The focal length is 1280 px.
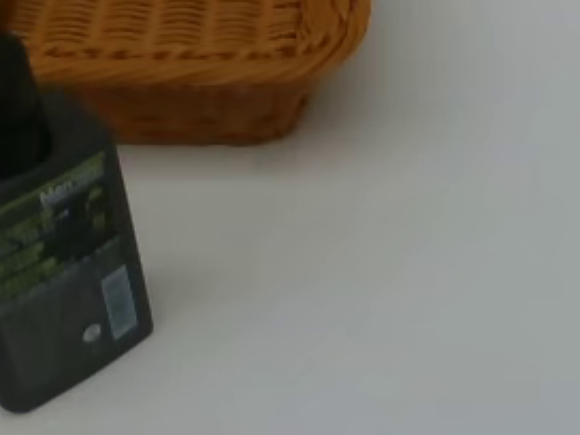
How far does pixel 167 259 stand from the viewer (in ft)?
1.685

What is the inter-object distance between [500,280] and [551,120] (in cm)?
10.1

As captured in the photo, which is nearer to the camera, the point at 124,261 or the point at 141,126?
the point at 124,261

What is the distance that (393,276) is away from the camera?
0.501 m

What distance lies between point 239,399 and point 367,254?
0.280 ft

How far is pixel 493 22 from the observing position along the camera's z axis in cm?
61.6

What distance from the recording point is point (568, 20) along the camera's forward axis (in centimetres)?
61.4

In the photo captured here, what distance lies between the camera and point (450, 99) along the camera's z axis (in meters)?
0.576

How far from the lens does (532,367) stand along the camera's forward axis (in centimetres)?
46.4

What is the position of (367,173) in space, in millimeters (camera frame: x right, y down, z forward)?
(33, -19, 543)

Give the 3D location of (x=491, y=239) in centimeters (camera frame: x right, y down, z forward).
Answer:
(8.1, 0.9, 51.2)

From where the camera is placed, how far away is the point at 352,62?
59.7cm

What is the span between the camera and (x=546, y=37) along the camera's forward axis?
1.990 ft

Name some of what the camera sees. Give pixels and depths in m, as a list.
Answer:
- orange-tan basket [192,94]: 0.521 m
- grey pump bottle [24,252]: 0.416 m

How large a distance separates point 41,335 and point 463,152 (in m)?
0.203

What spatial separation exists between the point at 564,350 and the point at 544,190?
87 mm

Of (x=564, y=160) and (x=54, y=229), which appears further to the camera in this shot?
(x=564, y=160)

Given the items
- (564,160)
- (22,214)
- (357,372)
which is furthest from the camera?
(564,160)
